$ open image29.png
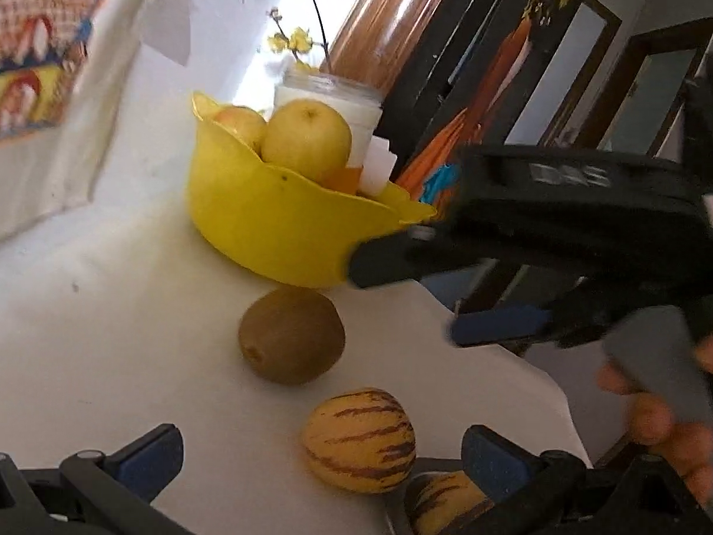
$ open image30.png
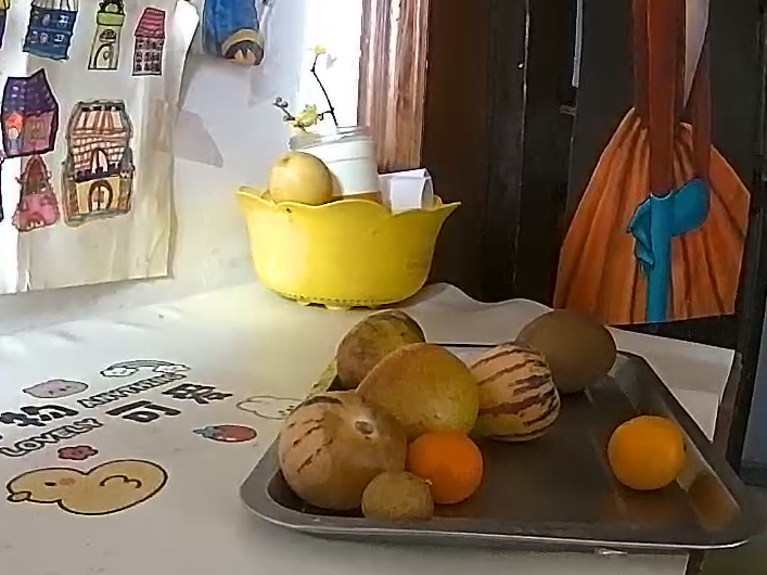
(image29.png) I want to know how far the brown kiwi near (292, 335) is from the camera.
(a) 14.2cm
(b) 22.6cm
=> b
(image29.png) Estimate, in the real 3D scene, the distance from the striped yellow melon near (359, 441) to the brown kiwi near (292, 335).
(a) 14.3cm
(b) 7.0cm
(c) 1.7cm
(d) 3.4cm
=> b
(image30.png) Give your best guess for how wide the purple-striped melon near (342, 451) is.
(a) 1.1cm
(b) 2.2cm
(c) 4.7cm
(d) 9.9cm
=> c
